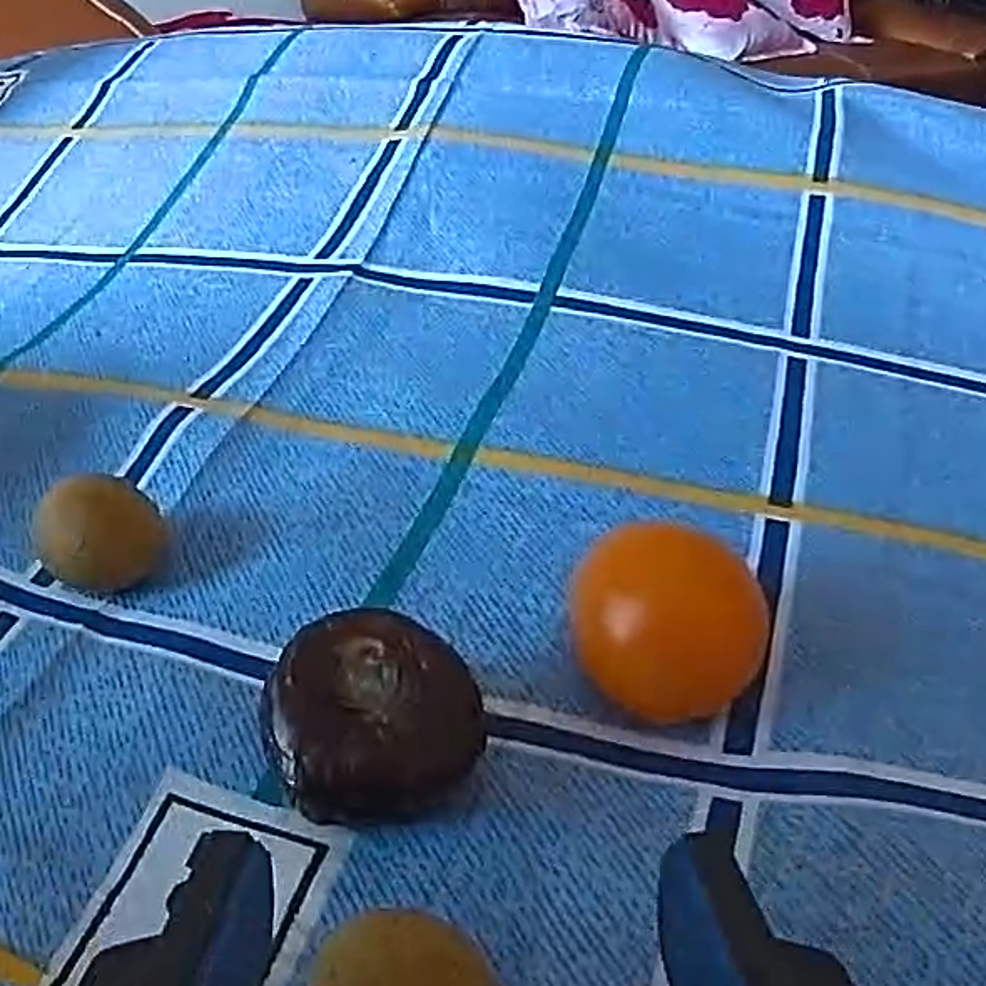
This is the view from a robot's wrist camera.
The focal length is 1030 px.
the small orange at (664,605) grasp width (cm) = 3.8
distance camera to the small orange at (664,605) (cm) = 17.6
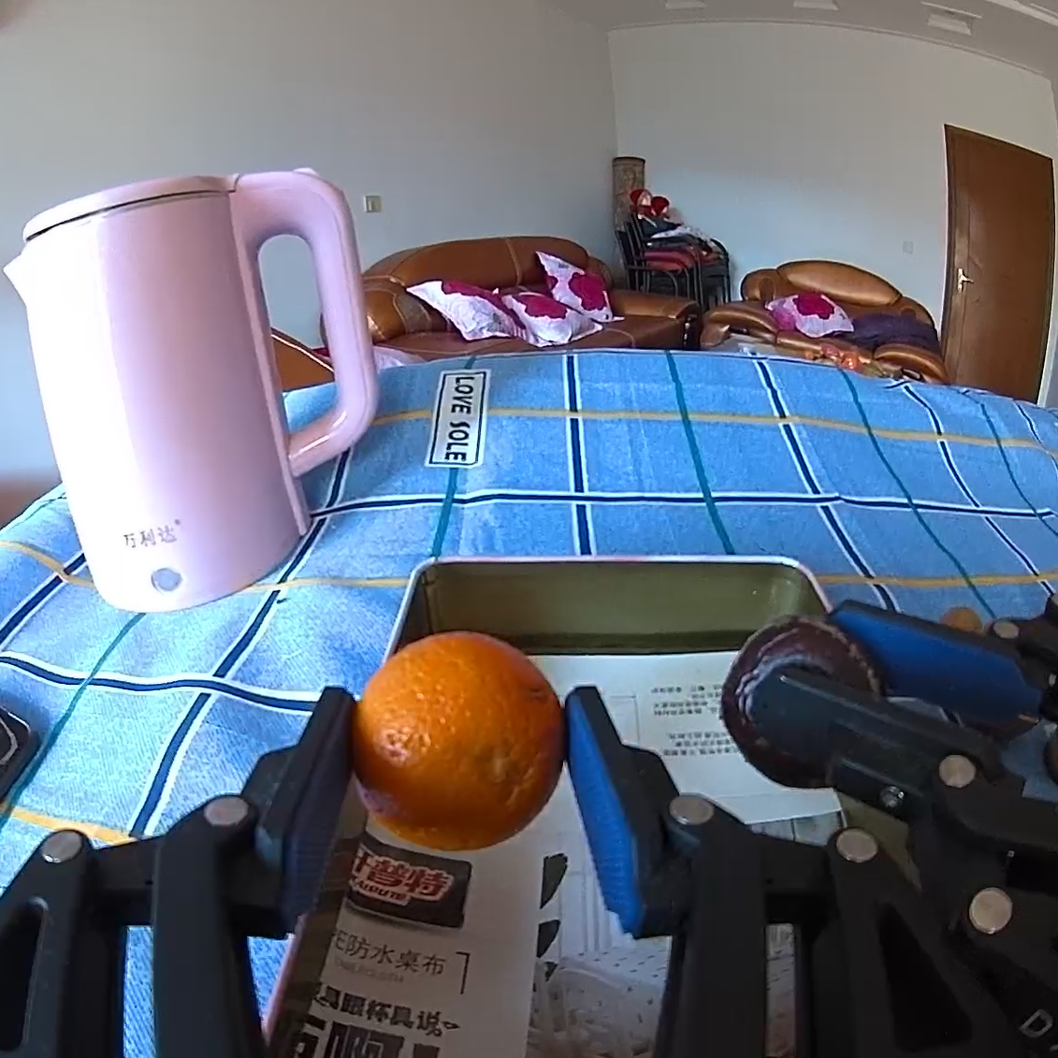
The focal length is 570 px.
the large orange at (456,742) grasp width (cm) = 4.0
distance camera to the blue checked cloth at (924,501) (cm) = 29.3
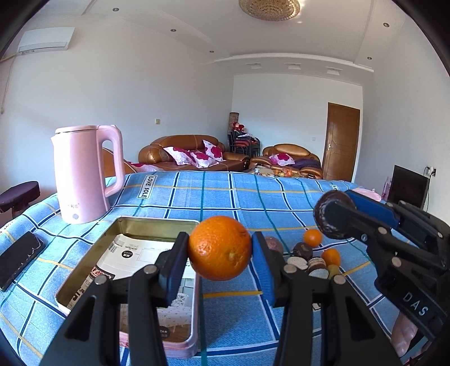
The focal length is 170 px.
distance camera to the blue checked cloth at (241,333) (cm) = 13.5
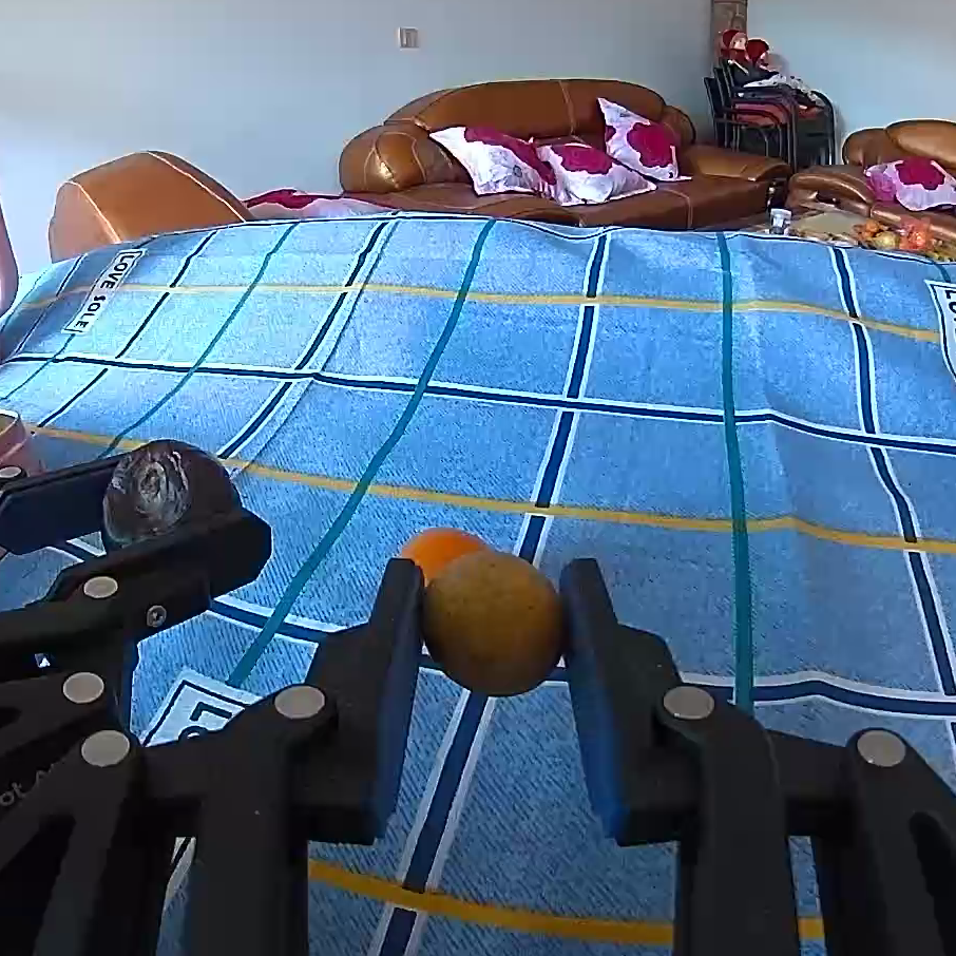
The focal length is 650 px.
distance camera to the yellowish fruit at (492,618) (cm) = 10.5
